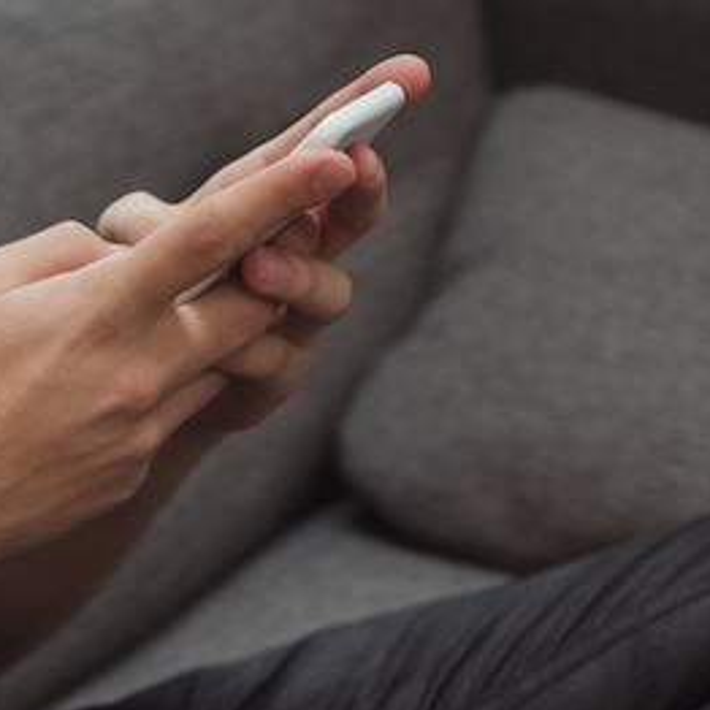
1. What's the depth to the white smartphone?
The white smartphone appears at a camera distance of 112.8 cm.
